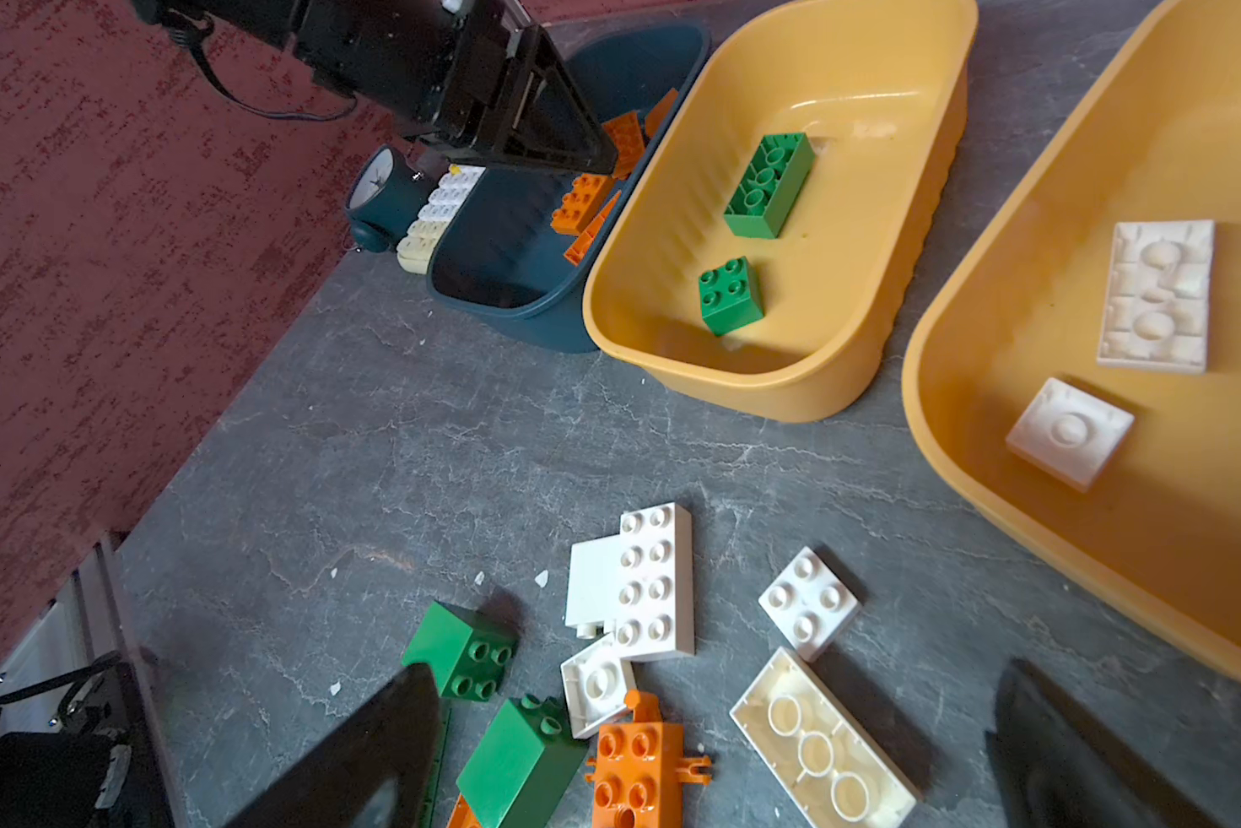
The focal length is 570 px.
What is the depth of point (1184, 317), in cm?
21.4
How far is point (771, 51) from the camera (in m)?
0.37
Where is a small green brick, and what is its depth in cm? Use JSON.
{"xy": [729, 293], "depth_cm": 32.2}
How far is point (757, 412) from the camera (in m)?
0.28
